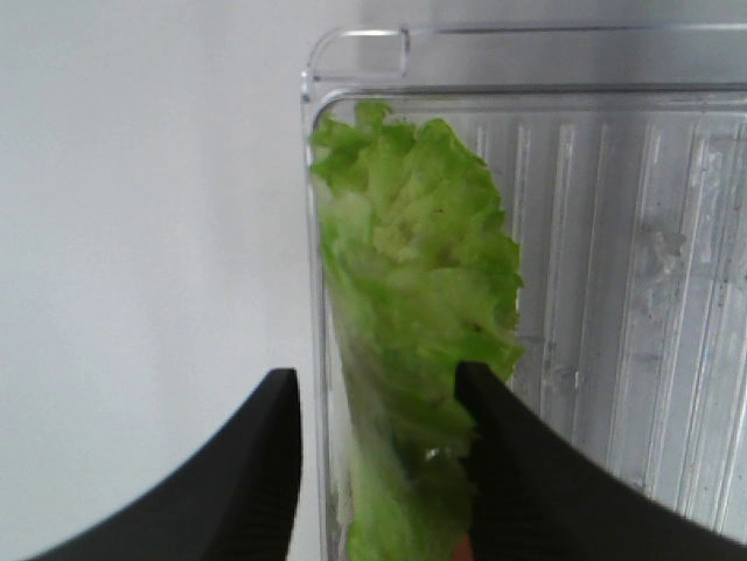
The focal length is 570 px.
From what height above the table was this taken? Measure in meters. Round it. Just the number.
0.17
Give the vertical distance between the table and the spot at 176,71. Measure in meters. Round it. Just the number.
0.00
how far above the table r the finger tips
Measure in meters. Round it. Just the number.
0.06
